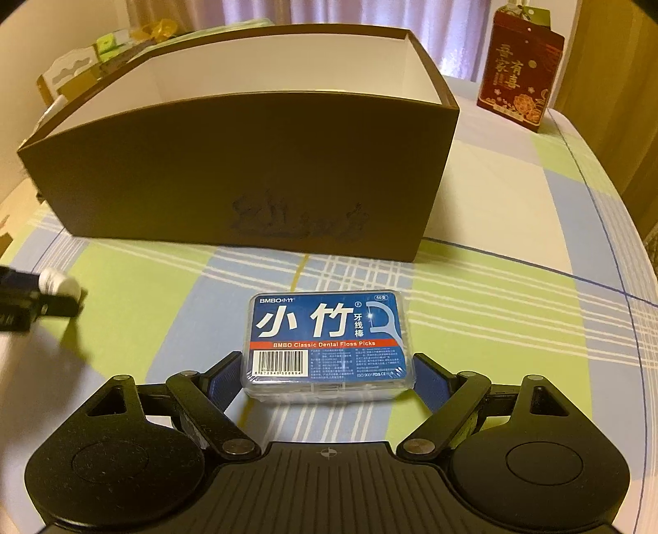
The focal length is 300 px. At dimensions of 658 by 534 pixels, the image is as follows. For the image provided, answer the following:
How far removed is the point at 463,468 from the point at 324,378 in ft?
0.26

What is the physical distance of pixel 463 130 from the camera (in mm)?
327

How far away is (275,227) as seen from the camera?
198mm

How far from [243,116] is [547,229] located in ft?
0.88

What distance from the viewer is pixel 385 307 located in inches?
5.49

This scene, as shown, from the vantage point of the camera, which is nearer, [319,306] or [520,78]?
[319,306]

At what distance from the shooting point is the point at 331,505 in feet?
0.14

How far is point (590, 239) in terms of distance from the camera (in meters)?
0.23

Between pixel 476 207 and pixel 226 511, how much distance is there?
0.28 meters

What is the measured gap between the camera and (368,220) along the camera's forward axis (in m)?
0.18

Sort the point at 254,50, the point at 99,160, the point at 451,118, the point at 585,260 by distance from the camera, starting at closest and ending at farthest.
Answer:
the point at 451,118 < the point at 99,160 < the point at 585,260 < the point at 254,50

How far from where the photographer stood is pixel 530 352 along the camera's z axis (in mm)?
169

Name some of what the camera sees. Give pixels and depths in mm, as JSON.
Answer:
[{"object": "red gift bag", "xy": [518, 69], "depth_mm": 288}]

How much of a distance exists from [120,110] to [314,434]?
39.7 cm

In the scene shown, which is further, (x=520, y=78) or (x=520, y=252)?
(x=520, y=78)

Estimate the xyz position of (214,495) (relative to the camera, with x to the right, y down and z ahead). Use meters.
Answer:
(-0.020, 0.037, 0.042)

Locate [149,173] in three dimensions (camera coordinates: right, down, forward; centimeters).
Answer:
(-11.6, -7.1, 16.6)

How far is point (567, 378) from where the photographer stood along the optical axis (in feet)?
0.51
